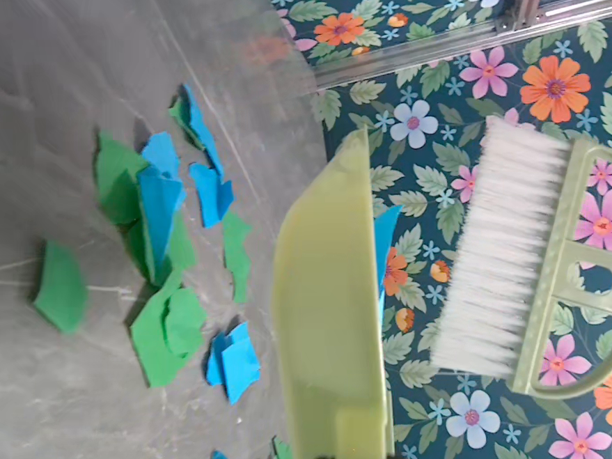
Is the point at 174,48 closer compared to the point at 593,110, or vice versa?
the point at 174,48

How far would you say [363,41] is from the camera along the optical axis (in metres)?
0.832

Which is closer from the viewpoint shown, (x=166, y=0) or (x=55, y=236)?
(x=55, y=236)

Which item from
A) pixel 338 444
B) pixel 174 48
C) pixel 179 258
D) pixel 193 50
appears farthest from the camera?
pixel 193 50

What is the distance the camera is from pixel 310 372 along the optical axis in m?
0.112

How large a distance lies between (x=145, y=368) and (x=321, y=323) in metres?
0.187

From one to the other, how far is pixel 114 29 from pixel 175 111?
0.216ft

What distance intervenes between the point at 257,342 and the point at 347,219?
0.325m

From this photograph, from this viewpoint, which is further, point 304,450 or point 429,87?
point 429,87

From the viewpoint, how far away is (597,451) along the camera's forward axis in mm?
706

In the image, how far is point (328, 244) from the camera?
4.25 inches

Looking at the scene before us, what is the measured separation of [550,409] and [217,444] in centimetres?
63.8

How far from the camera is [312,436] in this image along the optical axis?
0.381 feet

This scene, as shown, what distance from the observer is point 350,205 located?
0.110 meters

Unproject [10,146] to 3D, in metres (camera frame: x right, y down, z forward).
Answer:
(-0.121, -0.033, 0.211)

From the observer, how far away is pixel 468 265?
0.196m

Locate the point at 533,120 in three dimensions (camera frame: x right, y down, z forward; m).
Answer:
(0.415, -0.185, 0.797)

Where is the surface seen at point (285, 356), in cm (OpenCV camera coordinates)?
(-0.4, 2.9, 11.6)

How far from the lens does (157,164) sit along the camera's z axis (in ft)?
0.990

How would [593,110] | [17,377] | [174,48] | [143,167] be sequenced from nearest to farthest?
[17,377]
[143,167]
[174,48]
[593,110]

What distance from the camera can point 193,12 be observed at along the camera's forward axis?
40.9cm

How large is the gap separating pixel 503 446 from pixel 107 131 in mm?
760

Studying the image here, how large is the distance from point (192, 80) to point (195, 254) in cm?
13.4
